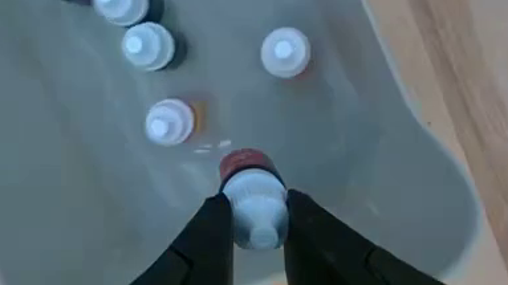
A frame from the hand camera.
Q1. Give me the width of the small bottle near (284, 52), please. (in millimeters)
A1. 17 millimeters

